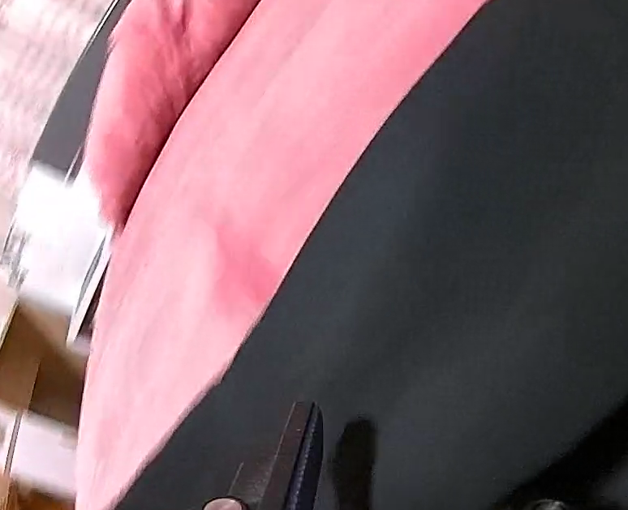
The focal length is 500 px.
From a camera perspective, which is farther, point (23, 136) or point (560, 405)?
point (23, 136)

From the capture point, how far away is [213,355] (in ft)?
0.92

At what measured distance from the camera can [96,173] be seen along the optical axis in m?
1.13

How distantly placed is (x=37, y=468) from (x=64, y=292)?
813mm

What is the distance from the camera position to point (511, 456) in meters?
0.09

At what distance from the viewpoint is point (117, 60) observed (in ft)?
3.62

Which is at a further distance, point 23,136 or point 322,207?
point 23,136

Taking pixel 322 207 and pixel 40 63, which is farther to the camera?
pixel 40 63

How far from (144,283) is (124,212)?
0.69 meters

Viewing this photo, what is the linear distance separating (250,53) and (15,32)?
57.19 inches

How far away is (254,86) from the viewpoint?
0.52 metres

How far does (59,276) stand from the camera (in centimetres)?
194.7

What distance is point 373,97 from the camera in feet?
0.85

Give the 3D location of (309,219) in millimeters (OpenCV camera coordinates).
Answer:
(-2, -18, 256)

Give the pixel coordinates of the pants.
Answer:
(587,206)

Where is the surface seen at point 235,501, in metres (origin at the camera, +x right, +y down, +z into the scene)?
(-0.014, 0.041, 0.076)

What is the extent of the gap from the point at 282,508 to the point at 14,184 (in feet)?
7.00

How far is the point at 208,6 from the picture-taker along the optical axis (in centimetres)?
100.3
